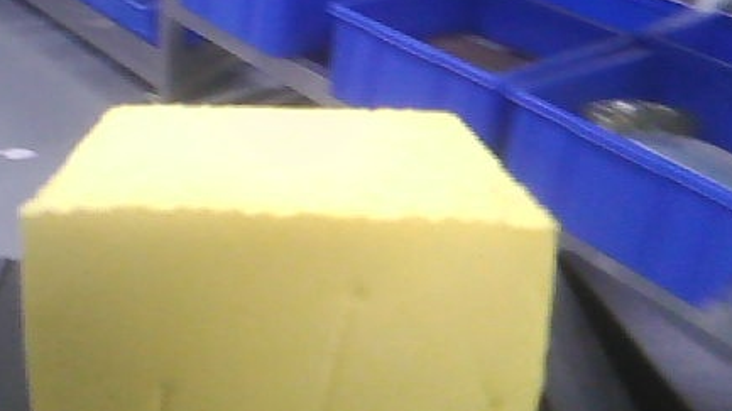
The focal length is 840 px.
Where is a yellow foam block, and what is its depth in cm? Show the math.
Position in the image: (283, 334)
Opposite edges: (24, 311), (550, 311)
Span in the image = 550 - 24 = 526 px
Real span ~ 5.3 cm
Distance from the camera = focal length * real span / span in the image = 840 * 5.3 / 526 = 8.5 cm
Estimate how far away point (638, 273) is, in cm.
112.9
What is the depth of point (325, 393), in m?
0.084
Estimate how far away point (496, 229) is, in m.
0.084
